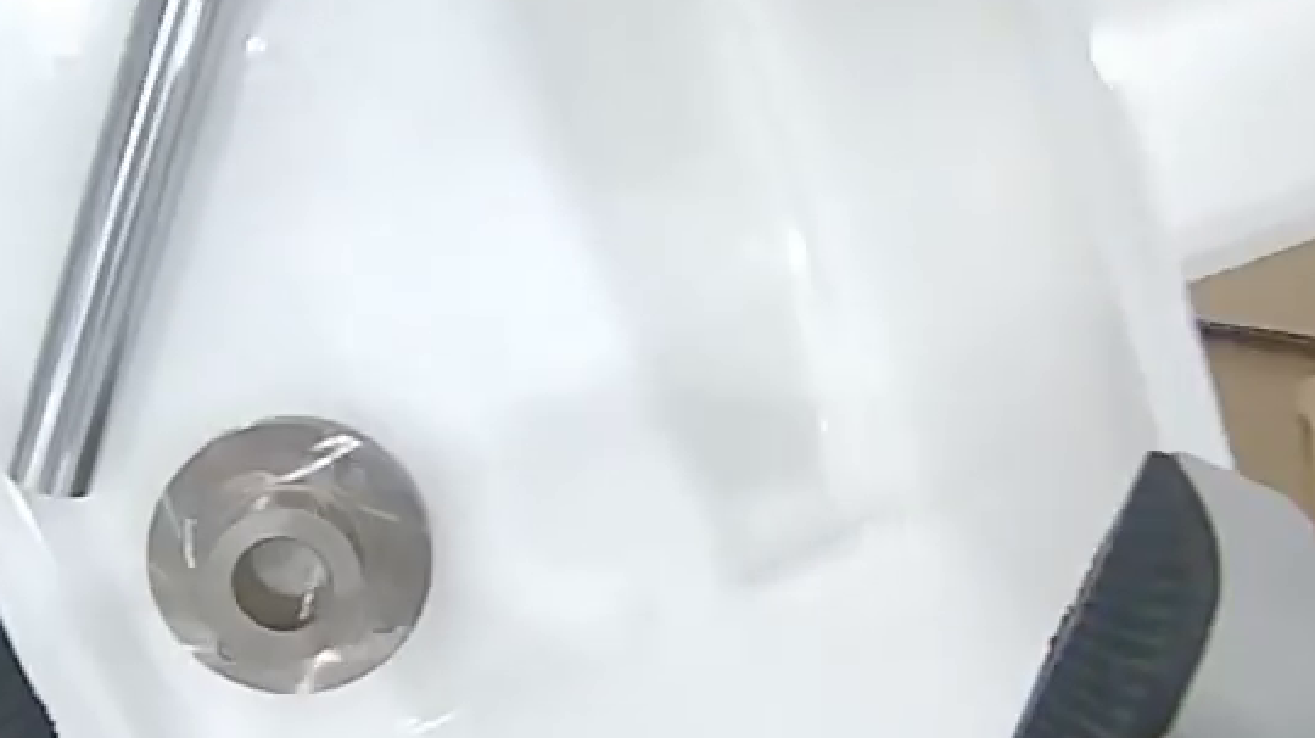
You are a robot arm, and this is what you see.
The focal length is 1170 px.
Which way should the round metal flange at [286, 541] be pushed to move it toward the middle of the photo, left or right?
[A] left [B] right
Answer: B
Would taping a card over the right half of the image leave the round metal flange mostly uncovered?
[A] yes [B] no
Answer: A
